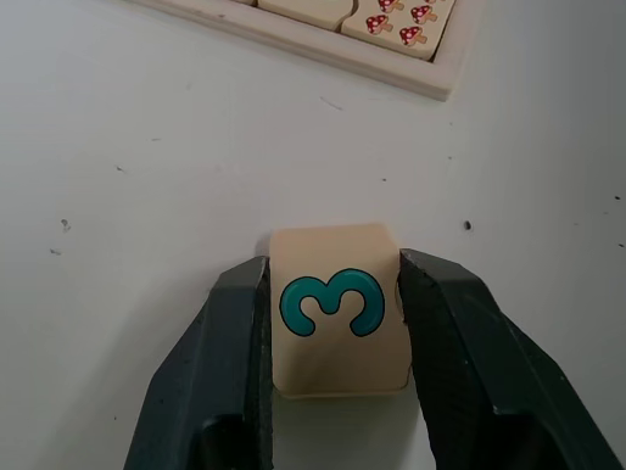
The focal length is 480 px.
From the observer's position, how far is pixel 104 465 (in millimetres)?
83

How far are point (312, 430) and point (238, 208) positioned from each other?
0.050 m

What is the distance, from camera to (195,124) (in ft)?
0.391

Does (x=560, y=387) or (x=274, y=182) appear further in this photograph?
(x=274, y=182)

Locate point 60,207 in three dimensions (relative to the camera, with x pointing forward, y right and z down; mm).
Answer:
(105, -57, -6)

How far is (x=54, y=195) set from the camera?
10.6cm

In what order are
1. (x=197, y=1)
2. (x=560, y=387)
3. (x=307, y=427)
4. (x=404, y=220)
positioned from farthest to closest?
(x=197, y=1) > (x=404, y=220) > (x=307, y=427) > (x=560, y=387)

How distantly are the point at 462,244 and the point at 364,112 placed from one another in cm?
4.3

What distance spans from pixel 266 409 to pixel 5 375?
2.10 inches

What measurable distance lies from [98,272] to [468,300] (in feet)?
0.240

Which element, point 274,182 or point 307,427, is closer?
point 307,427

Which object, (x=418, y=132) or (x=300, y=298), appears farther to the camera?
(x=418, y=132)

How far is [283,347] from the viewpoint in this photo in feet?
0.303

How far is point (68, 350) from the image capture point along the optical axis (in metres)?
0.092

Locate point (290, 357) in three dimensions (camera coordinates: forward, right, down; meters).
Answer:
(0.092, -0.004, 0.023)

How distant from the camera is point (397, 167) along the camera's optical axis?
120 millimetres

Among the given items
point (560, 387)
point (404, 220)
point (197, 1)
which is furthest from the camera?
point (197, 1)

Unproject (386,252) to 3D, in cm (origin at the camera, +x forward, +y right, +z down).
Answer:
(10.1, 1.5, 0.4)

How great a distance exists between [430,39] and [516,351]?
0.102 meters

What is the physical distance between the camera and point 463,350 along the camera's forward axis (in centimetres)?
6.8

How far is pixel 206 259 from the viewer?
0.104 metres

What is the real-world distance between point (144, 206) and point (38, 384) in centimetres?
4.2

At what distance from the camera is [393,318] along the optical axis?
0.095 meters
